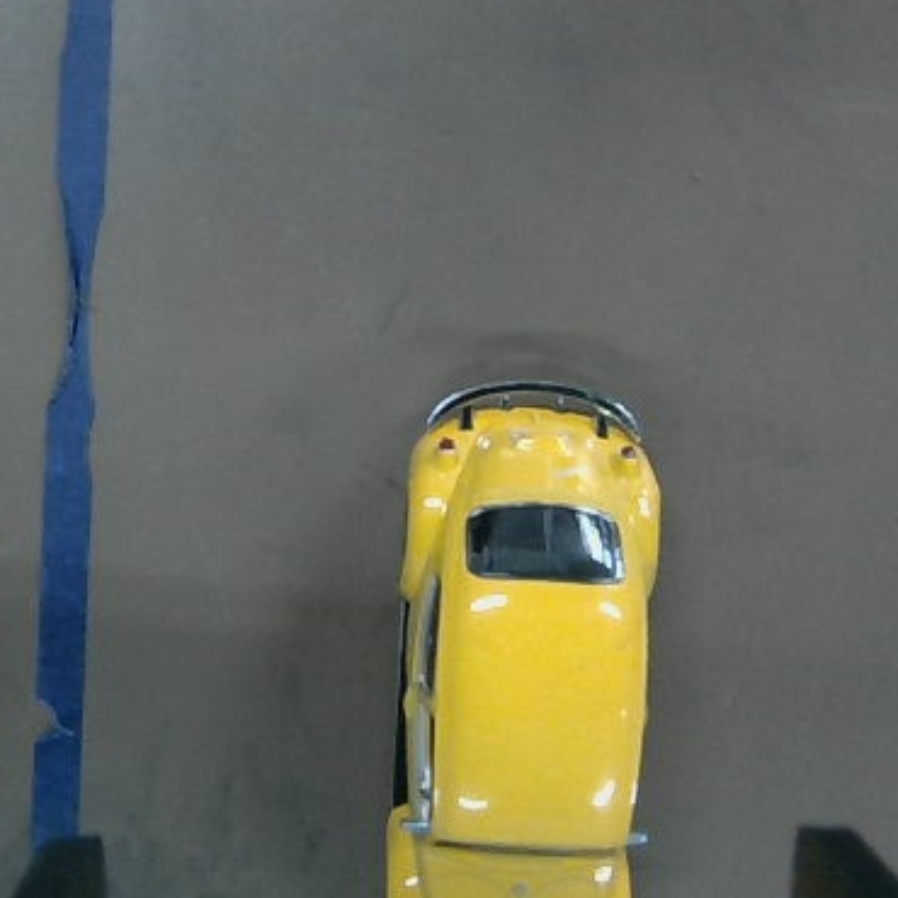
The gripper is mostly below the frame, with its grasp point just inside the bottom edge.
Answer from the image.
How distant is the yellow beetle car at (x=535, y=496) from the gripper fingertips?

6.7 cm

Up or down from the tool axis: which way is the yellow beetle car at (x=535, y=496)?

up

